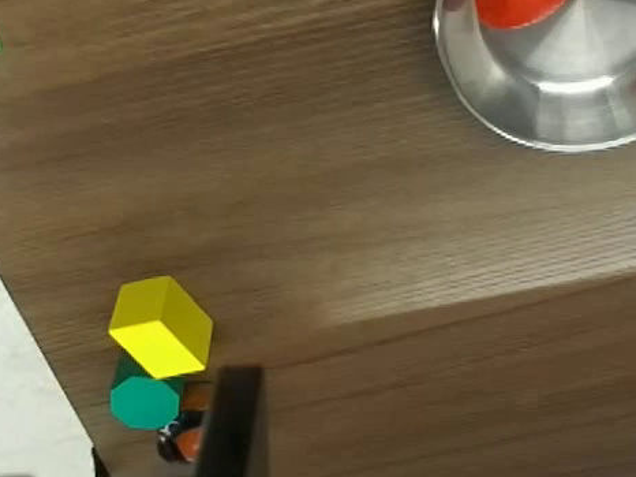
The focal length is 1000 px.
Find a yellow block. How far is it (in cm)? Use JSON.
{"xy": [160, 327], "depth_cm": 51.0}
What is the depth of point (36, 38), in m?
0.456
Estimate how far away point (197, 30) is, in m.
0.456
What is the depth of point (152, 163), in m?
0.495
